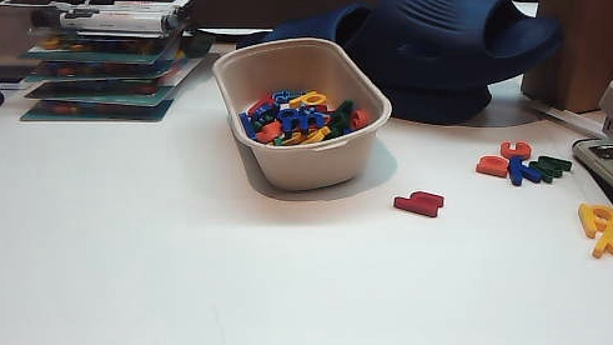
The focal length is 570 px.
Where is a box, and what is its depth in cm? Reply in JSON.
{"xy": [305, 64], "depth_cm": 52.5}
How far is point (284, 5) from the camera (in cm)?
67.4
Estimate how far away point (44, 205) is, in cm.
40.3
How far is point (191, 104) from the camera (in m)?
0.550
